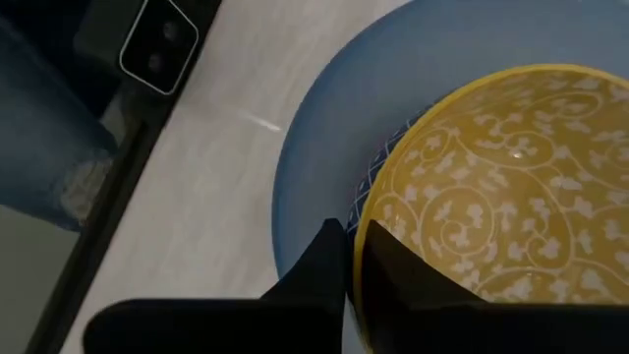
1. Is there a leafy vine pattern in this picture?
Yes, there is.
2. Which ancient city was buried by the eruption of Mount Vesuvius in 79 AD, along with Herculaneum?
Pompeii
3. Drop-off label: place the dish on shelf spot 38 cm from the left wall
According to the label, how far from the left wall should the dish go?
38 cm
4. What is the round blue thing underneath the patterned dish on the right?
A blue plate
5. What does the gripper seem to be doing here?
Gripping the rim of a bowl
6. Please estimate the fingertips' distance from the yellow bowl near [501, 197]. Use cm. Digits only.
7.5
